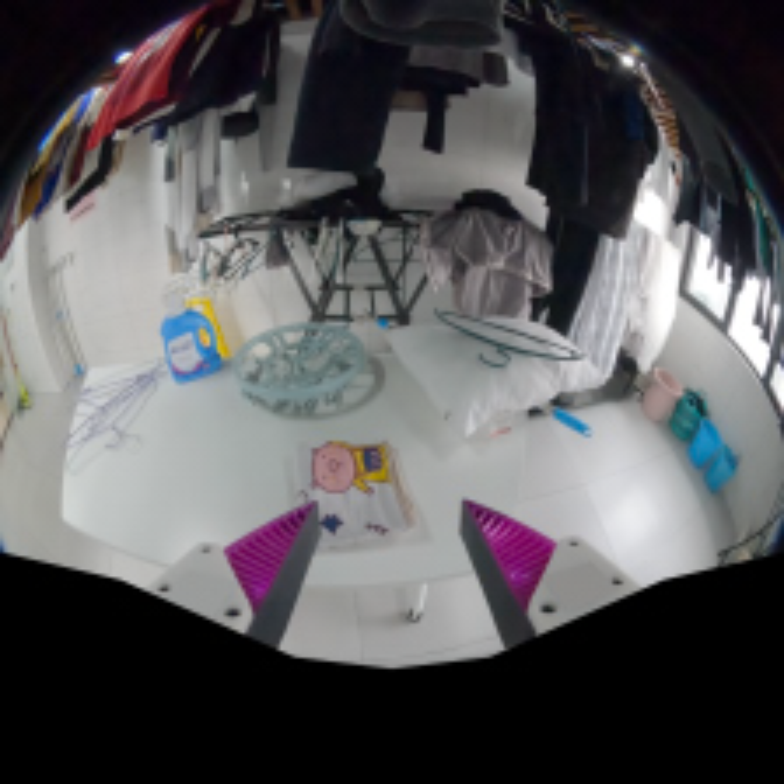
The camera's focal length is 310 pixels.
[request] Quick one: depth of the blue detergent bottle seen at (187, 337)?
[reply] 63.0 centimeters
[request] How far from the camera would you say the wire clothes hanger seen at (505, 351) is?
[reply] 61.5 centimeters
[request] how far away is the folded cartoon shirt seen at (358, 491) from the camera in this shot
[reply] 48.4 centimeters
